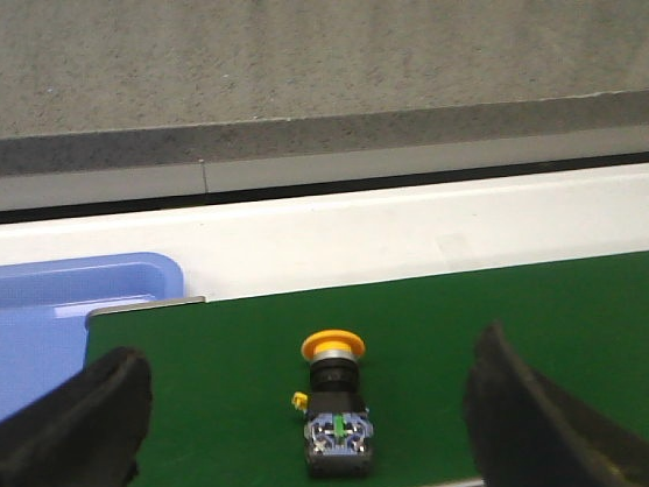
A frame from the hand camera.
The gap between the jaw tips and the button at (336, 402) is about 203 mm.
The straight-line distance between the gripper tips and the blue tray at (44, 313) is 407 mm.
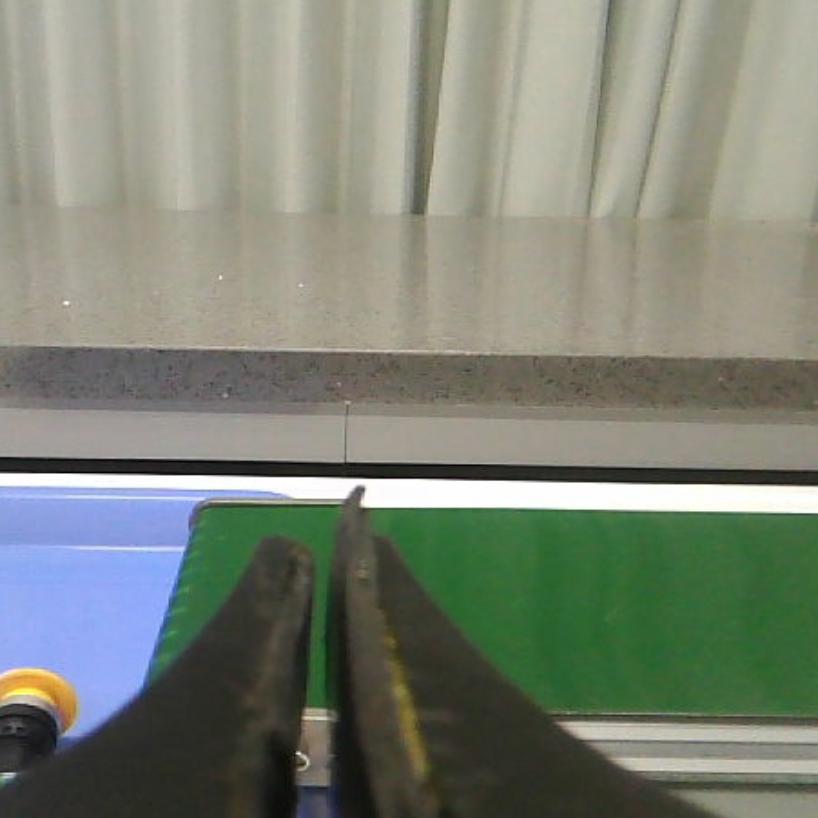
The gap between the jaw tips and the button at (19, 720) is about 281 mm.
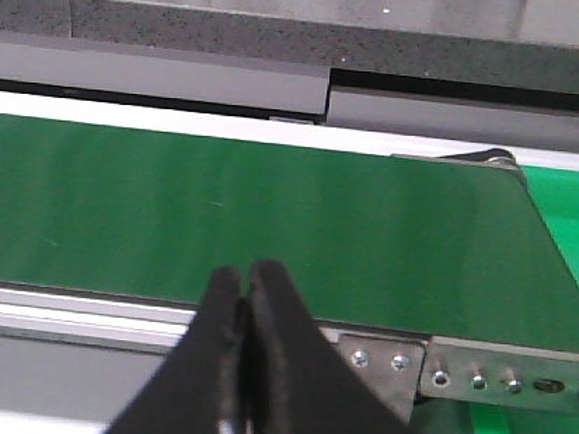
The gap between the jaw tips and the metal bracket at (498, 377) is about 198 mm.
